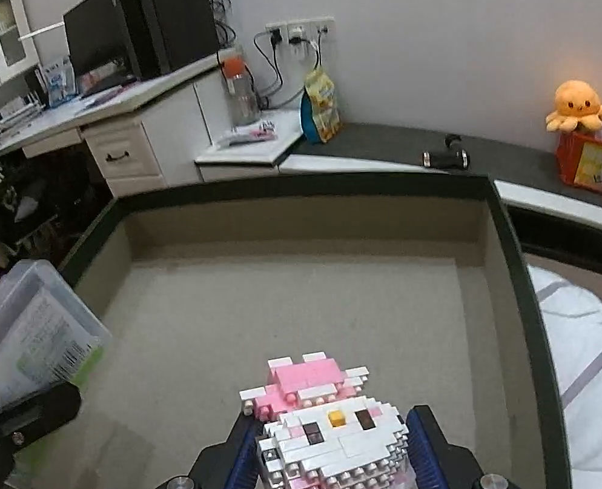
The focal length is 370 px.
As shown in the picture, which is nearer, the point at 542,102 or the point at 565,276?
the point at 565,276

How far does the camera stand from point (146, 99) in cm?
95.3

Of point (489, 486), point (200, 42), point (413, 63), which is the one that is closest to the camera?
point (489, 486)

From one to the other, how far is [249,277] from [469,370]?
0.503ft

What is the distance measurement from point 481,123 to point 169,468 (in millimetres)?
1225

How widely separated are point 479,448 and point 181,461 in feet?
0.479

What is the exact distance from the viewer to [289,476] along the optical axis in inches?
3.20

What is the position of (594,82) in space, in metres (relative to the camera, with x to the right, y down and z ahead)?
(0.832, -0.548, 0.782)

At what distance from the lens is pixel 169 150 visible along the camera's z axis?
107.7 cm

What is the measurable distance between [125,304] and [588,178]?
3.539 feet

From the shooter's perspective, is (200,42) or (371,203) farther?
(200,42)

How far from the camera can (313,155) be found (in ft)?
3.629

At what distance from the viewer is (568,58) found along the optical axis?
0.788 meters

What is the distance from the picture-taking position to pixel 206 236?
0.932 ft

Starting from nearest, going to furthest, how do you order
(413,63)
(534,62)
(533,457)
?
(533,457), (534,62), (413,63)

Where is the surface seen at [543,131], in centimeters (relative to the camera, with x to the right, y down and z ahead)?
(74.0, -40.1, 96.7)

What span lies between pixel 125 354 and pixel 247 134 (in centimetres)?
107.0

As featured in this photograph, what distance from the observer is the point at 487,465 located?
0.423 ft

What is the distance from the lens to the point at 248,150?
44.57 inches

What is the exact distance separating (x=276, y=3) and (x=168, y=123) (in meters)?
0.557

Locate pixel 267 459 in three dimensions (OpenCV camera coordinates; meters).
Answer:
(-0.010, 0.056, 0.087)

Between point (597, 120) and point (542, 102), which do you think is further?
point (542, 102)

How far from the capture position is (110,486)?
0.490 feet
